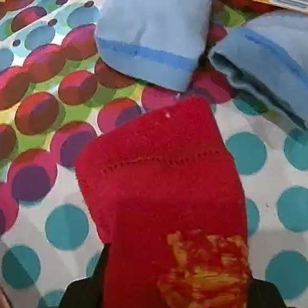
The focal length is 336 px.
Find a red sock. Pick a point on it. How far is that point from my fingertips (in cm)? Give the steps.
Where the fingertips would meet: at (170, 249), depth ≈ 13.1 cm
Red sock: at (172, 223), depth ≈ 8.9 cm
Forward = object depth - fingertip depth = 8.9 - 13.1 = -4.2 cm
Right of the fingertips ≈ 0.1 cm
Down from the fingertips ≈ -1.9 cm
Straight-line distance = sqrt(forward^2 + right^2 + down^2) = sqrt((-4.2)^2 + 0.1^2 + (-1.9)^2) = 4.6 cm
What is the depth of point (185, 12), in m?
0.171
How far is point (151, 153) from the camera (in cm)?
10.2
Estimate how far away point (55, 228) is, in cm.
16.2
